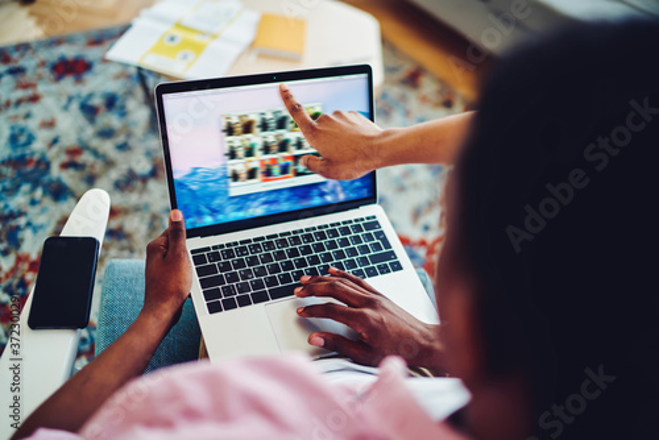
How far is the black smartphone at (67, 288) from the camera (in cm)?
85.9
